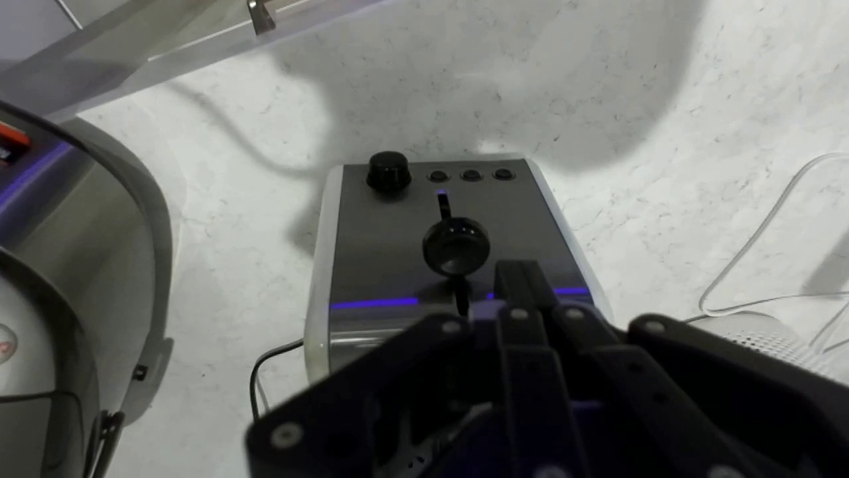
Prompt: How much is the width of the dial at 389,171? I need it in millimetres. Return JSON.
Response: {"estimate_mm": 27}

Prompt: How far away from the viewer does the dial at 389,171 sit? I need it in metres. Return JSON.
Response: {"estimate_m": 0.303}

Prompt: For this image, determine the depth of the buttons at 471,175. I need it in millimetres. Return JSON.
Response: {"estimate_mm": 325}

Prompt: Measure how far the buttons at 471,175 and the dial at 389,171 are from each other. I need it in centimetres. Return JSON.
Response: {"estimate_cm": 5.8}

